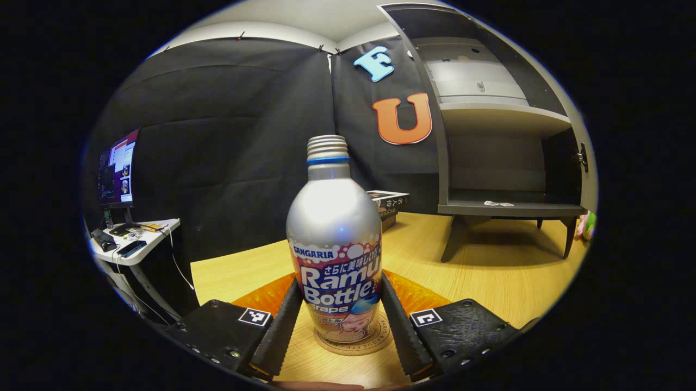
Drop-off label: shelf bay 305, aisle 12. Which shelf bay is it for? Bay 305
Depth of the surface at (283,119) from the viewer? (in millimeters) 769
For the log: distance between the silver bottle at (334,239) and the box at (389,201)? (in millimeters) 383
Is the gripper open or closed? Open, with the bottle between its jaws
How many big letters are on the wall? Two
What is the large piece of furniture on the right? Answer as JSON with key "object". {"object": "cabinet"}
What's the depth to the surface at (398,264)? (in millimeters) 331
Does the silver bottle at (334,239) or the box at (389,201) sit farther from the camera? box
